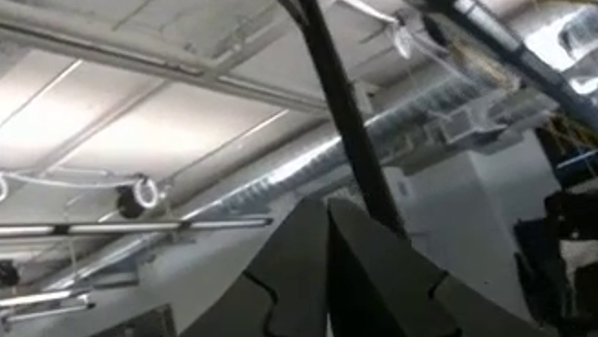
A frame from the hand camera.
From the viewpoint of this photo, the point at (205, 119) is 15.2 feet away.
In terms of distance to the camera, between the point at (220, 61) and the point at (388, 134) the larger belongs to the point at (388, 134).
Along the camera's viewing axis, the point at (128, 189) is 16.8 feet out.
